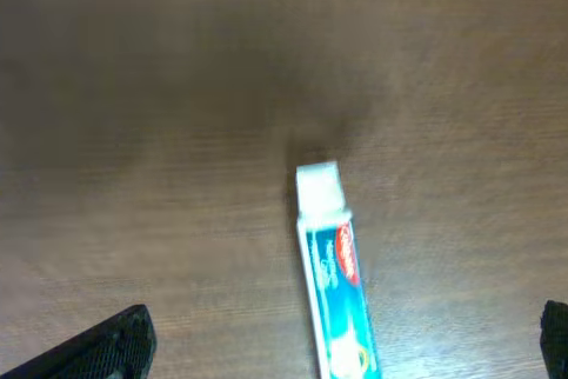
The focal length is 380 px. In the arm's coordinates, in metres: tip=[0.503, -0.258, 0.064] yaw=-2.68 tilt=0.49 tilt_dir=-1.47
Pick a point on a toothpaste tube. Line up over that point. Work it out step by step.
Toothpaste tube: pixel (349, 371)
Going straight down, the gripper lands at: (312, 282)
Error right in the picture ≈ 0.015 m
Error up in the picture ≈ -0.034 m
Picture right, in the arm's axes = (cos(yaw), sin(yaw)) = (cos(-2.68), sin(-2.68)) = (-0.895, -0.445)
Picture up, in the arm's axes = (-sin(yaw), cos(yaw)) = (0.445, -0.895)
Move = error right * picture right + error up * picture up = 0.015 * (-0.895, -0.445) + (-0.034) * (0.445, -0.895) = (-0.029, 0.024) m
Target = tip + move = (0.503, -0.258) + (-0.029, 0.024) = (0.474, -0.234) m
Length of the move = sqrt((-0.029)^2 + 0.024^2) = 0.038 m
Lined up before the move (within 0.02 m)? 0.038 >= 0.02, so no
